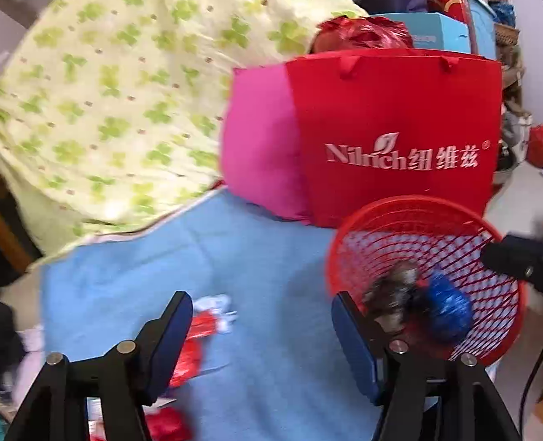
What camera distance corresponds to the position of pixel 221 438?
23.7 cm

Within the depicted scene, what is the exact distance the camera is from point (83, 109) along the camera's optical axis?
0.721 m

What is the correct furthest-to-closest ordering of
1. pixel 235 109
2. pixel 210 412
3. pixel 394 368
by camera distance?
pixel 235 109 > pixel 210 412 > pixel 394 368

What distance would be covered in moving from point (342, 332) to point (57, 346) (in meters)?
0.677

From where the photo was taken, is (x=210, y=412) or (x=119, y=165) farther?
(x=119, y=165)

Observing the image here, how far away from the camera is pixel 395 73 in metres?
0.258

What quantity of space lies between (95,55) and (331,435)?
4.068ft

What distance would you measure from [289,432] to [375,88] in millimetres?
440

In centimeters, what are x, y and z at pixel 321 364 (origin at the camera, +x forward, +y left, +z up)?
(29.8, -6.8, -18.8)

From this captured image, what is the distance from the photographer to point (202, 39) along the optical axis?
63.7 cm

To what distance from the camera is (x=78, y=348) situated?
15.65 inches

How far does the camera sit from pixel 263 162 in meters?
0.537

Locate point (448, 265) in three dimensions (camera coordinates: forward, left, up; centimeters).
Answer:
(31.3, -26.3, -6.3)

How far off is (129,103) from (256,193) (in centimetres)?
66.3

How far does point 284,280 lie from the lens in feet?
1.435

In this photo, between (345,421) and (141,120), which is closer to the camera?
(345,421)

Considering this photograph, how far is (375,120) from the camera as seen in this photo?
1.041 feet

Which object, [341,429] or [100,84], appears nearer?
[341,429]

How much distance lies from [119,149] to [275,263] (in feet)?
2.500

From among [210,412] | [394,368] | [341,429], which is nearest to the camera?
[394,368]

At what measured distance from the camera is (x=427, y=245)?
0.331 meters

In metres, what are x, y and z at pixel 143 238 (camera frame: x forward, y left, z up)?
(0.703, 0.380, -0.053)
